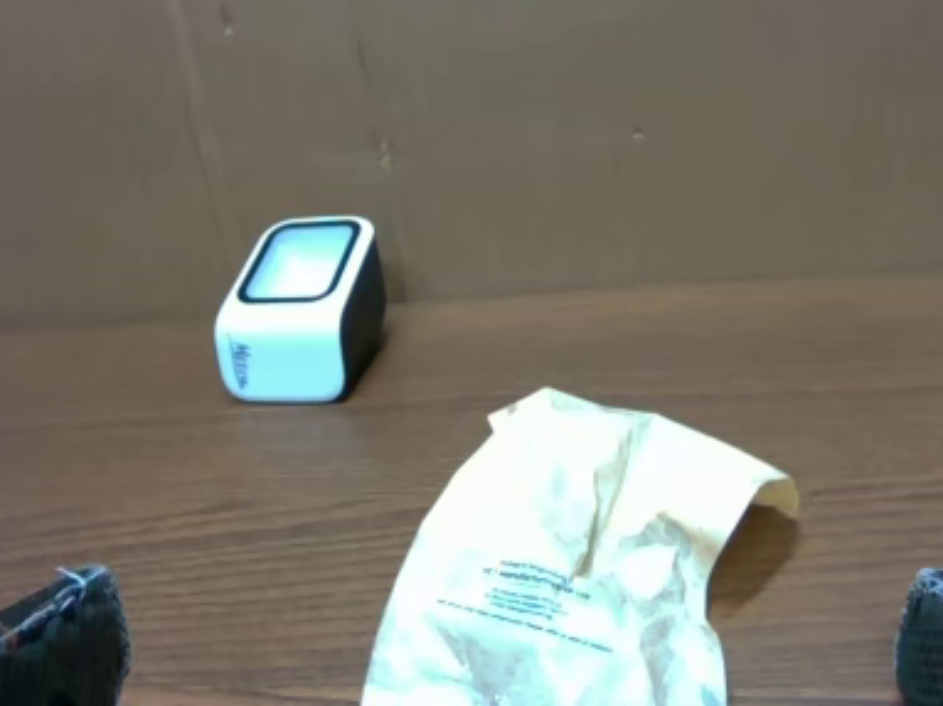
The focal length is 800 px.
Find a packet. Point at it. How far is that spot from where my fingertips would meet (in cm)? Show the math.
Where the fingertips would meet: at (505, 612), depth: about 9.5 cm
Packet: at (545, 653), depth: about 26.9 cm
Forward = object depth - fingertip depth = 26.9 - 9.5 = 17.4 cm
Right of the fingertips: about 1.3 cm
Down from the fingertips: about 7.8 cm
Distance = sqrt(forward^2 + right^2 + down^2) = sqrt(17.4^2 + 1.3^2 + 7.8^2) = 19.1 cm
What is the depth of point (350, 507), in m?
0.418
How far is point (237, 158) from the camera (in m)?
0.627
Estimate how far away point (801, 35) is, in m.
0.538
